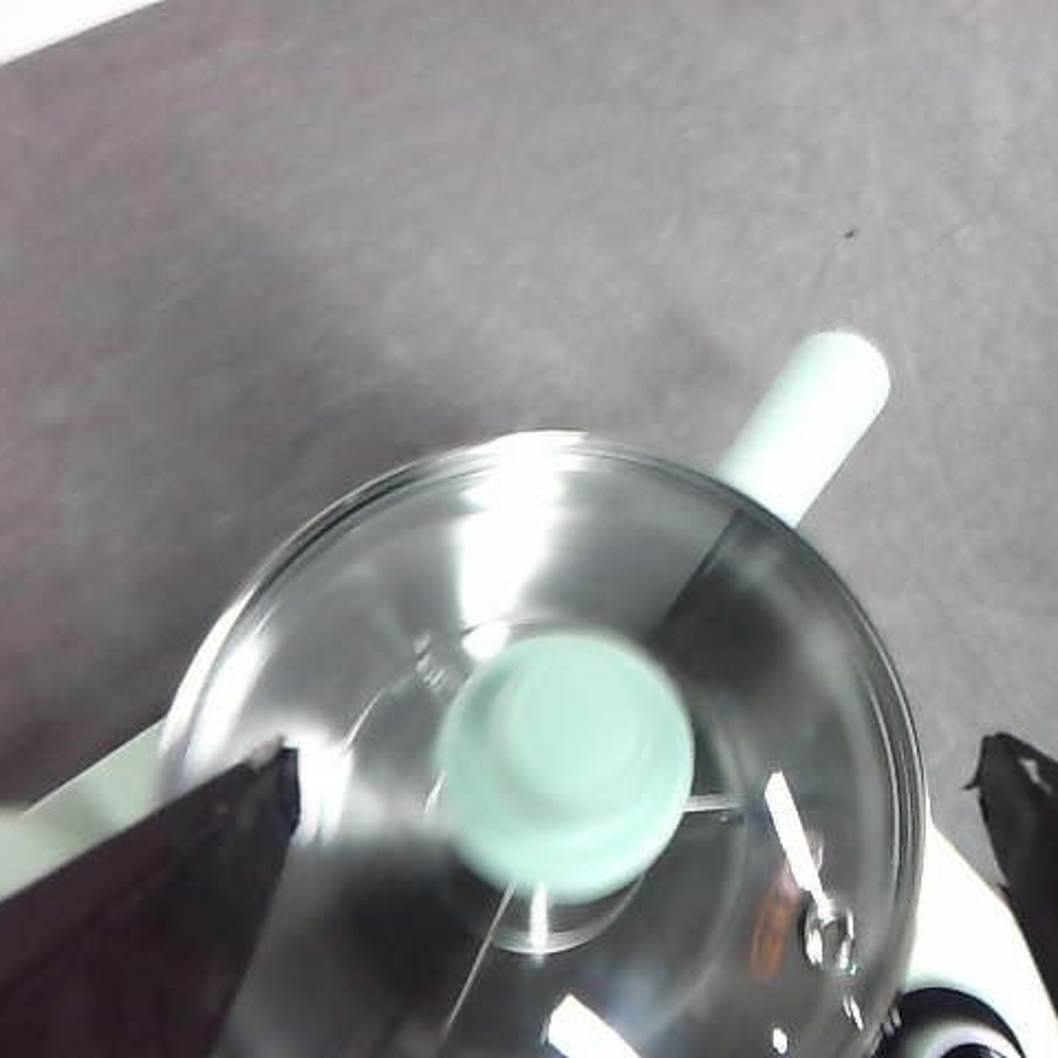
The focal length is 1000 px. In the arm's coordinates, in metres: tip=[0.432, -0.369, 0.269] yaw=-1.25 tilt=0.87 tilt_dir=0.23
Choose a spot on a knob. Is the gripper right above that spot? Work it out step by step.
Knob: pixel (563, 761)
Going straight down, the gripper lands at: (610, 873)
Error right in the image ≈ -0.010 m
Error up in the image ≈ 0.015 m
Image right, in the arm's axes = (cos(yaw), sin(yaw)) = (cos(-1.25), sin(-1.25)) = (0.315, -0.949)
Image up, in the arm's axes = (-sin(yaw), cos(yaw)) = (0.949, 0.315)
Move = error right × image right + error up × image up = -0.010 × (0.315, -0.949) + 0.015 × (0.949, 0.315) = (0.011, 0.014) m
Goal = tip + move = (0.432, -0.369) + (0.011, 0.014) = (0.443, -0.355) m
Distance to move = √(0.011² + 0.014²) = 0.018 m
Lined up (within 0.02 m)? 0.018 < 0.02, so yes
